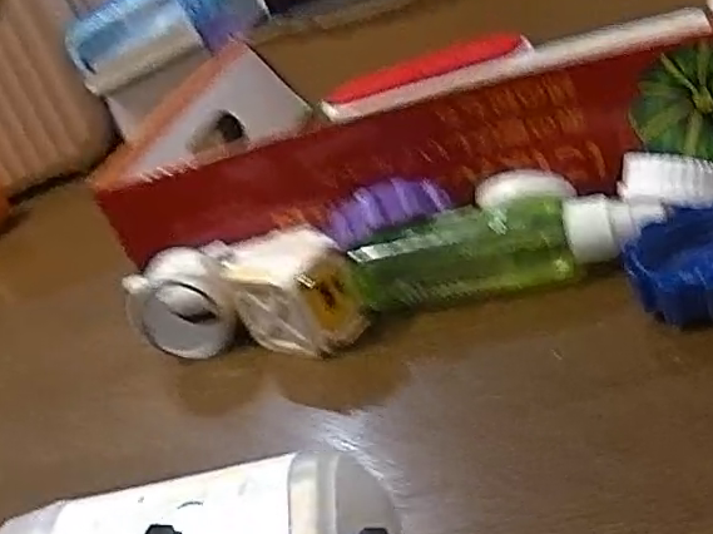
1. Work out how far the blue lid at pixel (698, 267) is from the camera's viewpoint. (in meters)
0.283
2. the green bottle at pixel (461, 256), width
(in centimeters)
3.2
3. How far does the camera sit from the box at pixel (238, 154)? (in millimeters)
413
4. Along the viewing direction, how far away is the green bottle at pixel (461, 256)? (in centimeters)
35.2
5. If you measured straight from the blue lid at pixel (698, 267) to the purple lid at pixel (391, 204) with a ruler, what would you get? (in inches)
5.0
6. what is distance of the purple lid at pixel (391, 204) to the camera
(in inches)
14.3
